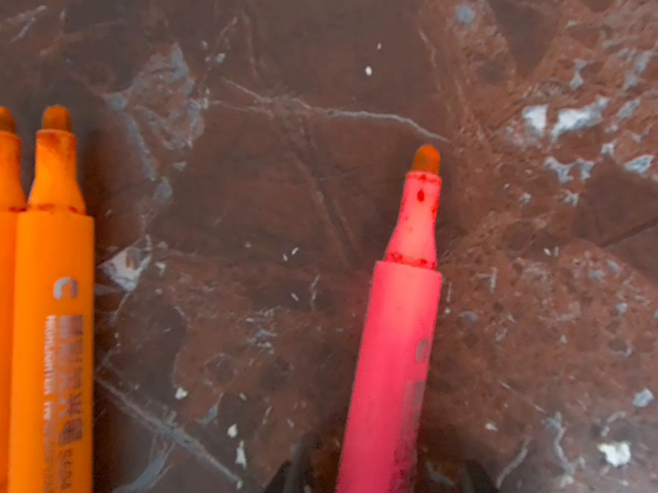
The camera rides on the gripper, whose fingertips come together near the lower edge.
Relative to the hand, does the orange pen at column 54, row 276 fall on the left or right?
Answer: left
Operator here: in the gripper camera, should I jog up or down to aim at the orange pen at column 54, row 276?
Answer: up
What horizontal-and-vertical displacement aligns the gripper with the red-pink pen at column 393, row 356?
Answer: 0.1 inches right, 1.1 inches up
